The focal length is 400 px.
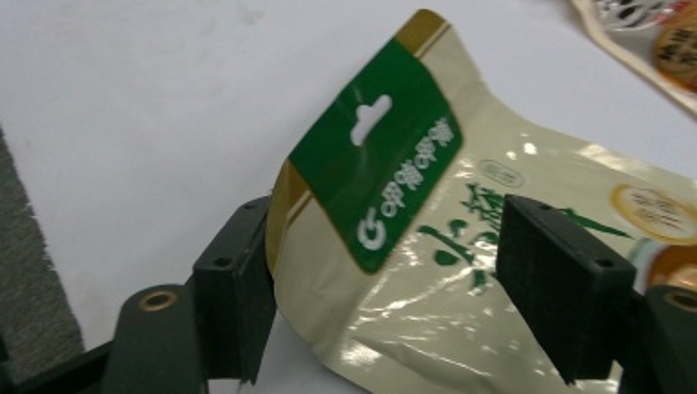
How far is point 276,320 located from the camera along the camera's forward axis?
12.3cm

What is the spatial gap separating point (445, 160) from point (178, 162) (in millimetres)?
105

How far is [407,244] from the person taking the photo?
139mm

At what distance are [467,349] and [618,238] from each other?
0.232 ft

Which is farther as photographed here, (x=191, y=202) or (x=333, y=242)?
(x=191, y=202)

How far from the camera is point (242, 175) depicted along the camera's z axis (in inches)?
6.05

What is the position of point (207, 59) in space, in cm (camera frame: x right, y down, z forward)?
(-6.7, -6.6, 18.8)

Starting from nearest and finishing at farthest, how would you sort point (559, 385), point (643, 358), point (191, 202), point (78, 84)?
point (643, 358) → point (559, 385) → point (191, 202) → point (78, 84)

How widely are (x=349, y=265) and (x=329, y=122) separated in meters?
0.04

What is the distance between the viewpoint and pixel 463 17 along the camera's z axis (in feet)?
0.69

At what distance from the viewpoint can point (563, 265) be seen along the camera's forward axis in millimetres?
75

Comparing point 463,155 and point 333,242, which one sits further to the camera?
point 463,155

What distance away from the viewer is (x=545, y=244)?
8.0cm

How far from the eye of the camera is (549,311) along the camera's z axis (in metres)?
0.08

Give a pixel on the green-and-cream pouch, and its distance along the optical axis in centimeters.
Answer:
(438, 256), 13.6 centimeters

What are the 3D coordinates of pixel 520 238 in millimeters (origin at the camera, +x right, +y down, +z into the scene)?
(39, 10, 90)

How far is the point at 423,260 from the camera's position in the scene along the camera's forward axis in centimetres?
13.6

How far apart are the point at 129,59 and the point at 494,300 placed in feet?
0.63
